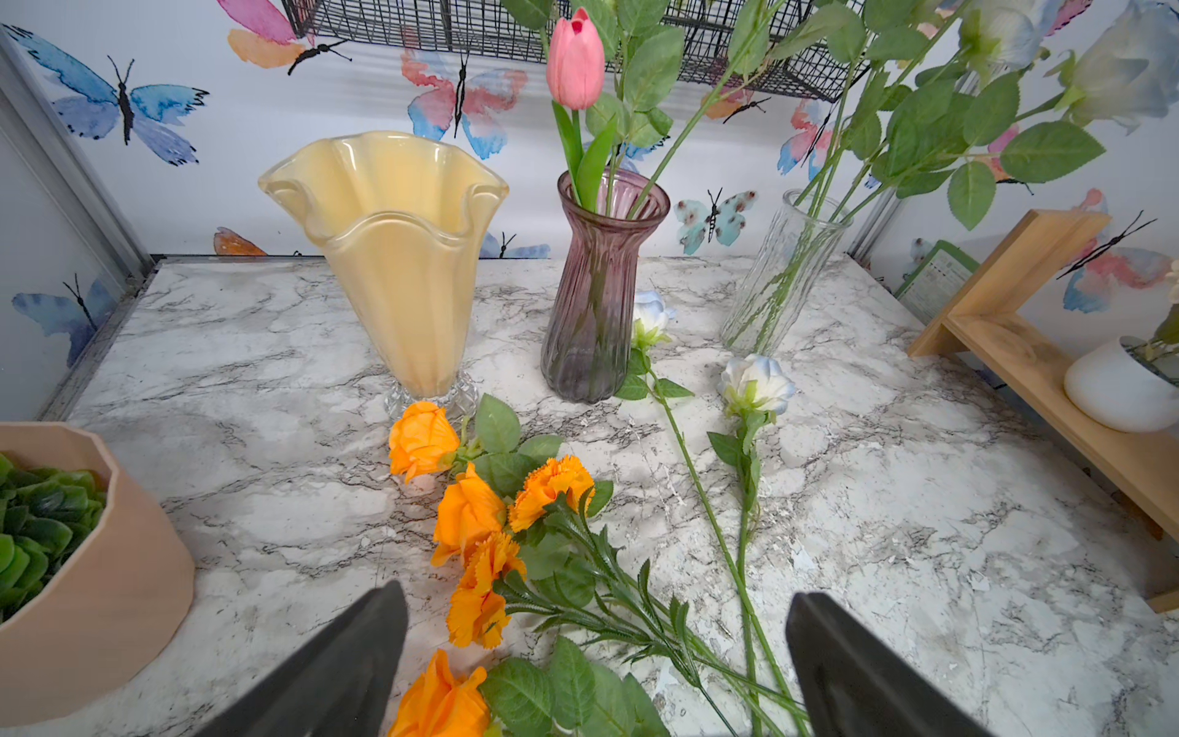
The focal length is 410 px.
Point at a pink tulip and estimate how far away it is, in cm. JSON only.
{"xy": [575, 72], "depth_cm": 25.9}
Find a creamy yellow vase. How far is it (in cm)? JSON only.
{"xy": [390, 198], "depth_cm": 33.4}
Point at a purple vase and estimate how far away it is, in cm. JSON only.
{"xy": [587, 341], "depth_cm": 41.8}
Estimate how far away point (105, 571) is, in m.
0.222
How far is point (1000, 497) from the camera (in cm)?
48.5
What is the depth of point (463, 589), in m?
0.282
